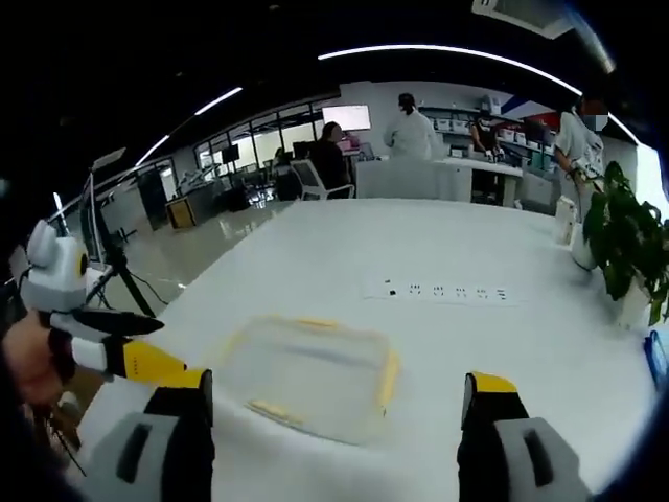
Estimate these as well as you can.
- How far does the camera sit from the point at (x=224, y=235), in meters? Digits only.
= 2.917
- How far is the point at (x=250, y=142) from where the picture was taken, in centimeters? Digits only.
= 427.1
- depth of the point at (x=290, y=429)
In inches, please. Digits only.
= 7.7
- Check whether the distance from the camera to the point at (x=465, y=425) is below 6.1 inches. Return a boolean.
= True
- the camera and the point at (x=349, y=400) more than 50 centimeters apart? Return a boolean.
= False
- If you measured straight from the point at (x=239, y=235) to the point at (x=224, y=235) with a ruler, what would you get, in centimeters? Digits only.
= 35.3
